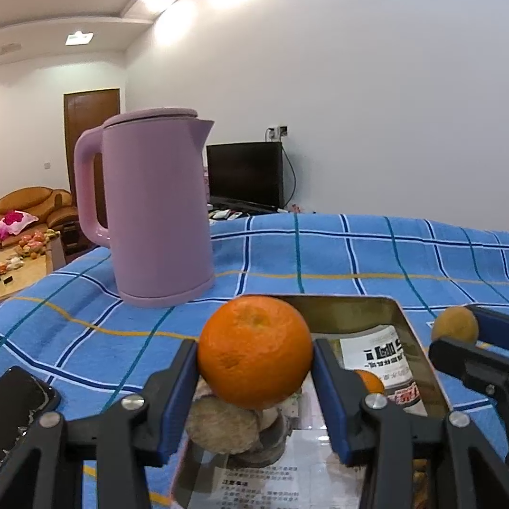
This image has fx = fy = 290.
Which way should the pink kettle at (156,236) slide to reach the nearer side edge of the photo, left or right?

Left.

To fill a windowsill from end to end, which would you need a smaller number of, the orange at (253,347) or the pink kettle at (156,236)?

The pink kettle.

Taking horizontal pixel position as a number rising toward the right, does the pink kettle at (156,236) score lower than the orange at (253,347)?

Yes.

